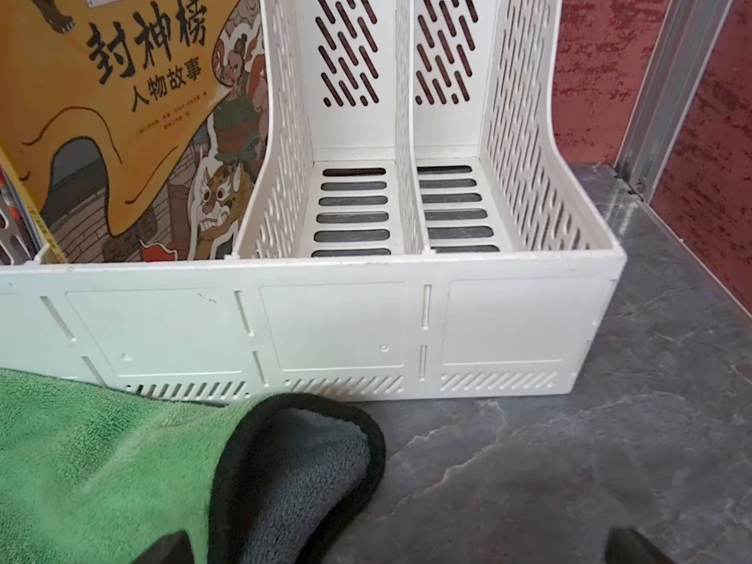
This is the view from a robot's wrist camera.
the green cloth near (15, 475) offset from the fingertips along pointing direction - 3 inches
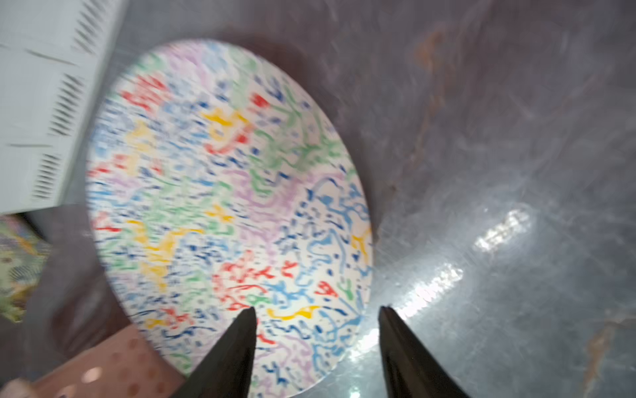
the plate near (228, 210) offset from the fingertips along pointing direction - 3 inches
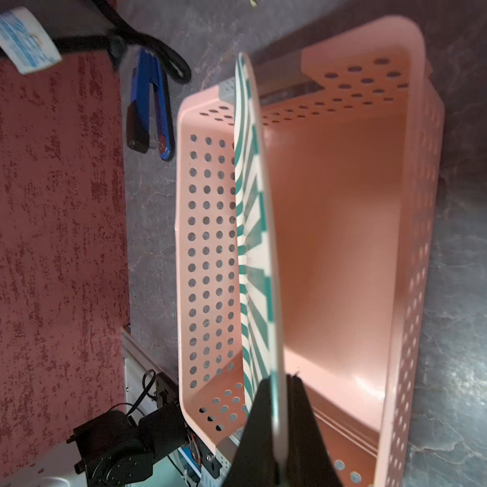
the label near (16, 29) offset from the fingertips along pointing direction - 6 inches
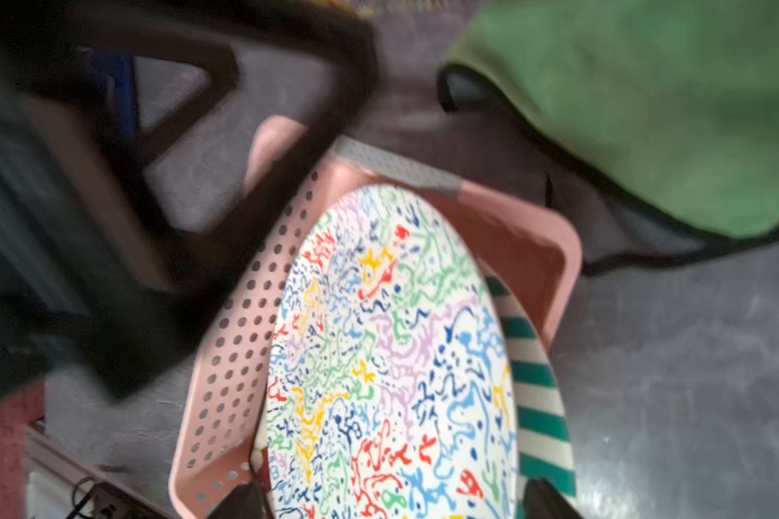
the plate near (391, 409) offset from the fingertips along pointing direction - 4 inches
